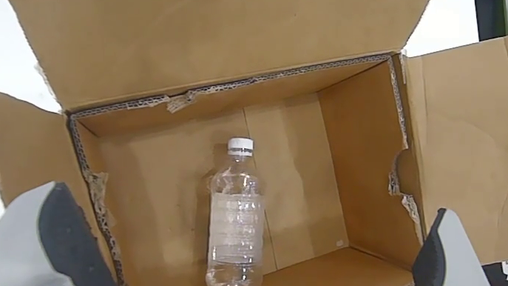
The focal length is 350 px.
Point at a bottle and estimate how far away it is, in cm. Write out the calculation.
Pixel: (236, 223)
Opposite edges: (209, 214), (265, 217)
Size in pixels = √((265 - 209)² + (217 - 214)²) = 56 px
Actual size ≈ 6.2 cm
Depth = focal length × actual size / size in pixels = 350 × 6.2 / 56 = 38.8 cm
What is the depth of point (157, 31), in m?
0.223
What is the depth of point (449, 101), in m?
0.340
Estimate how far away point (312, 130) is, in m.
0.489
